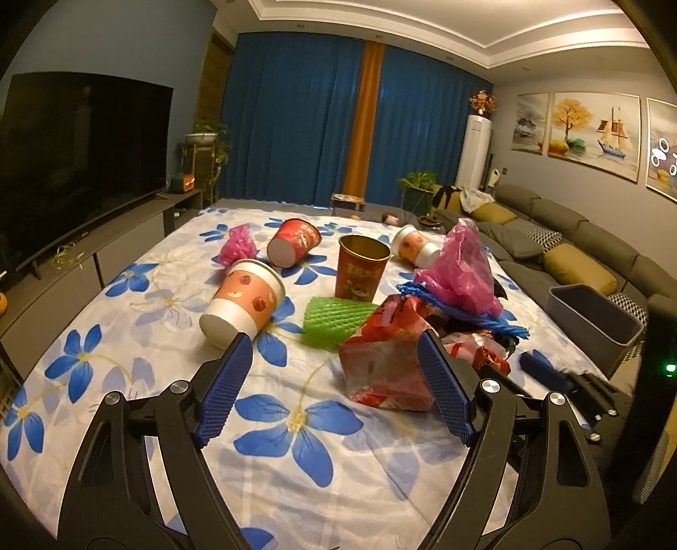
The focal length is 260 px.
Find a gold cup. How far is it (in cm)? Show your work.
Position in the image: (362, 268)
Opposite edges: (338, 264), (383, 271)
Span in the image = √((383 - 338)² + (271 - 264)²) = 46 px
Actual span ≈ 5.7 cm
Depth = focal length · actual span / span in the image = 260 · 5.7 / 46 = 32.2 cm
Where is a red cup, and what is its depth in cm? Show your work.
Position in the image: (293, 245)
Opposite edges: (277, 230), (305, 257)
Span in the image = √((305 - 277)² + (257 - 230)²) = 39 px
Actual span ≈ 6.3 cm
Depth = focal length · actual span / span in the image = 260 · 6.3 / 39 = 42.0 cm
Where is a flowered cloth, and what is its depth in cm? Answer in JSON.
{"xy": [140, 338], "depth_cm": 22.0}
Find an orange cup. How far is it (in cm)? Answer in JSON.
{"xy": [245, 300], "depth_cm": 23.7}
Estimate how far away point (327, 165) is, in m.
3.154
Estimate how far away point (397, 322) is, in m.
0.207
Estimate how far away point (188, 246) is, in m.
0.436
